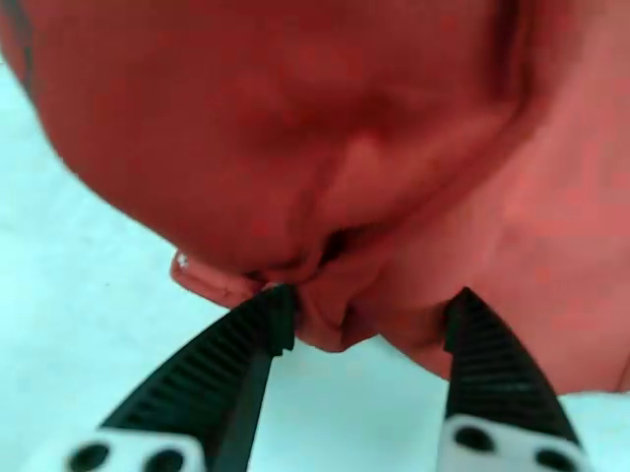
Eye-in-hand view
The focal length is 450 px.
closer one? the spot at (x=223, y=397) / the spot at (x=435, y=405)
The spot at (x=223, y=397).
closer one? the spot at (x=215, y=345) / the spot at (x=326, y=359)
The spot at (x=215, y=345).
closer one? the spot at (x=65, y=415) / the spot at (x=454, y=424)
The spot at (x=454, y=424).
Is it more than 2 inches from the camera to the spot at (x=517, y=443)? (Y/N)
Y.
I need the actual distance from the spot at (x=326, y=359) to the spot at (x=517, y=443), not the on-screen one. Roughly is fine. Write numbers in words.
Three inches.
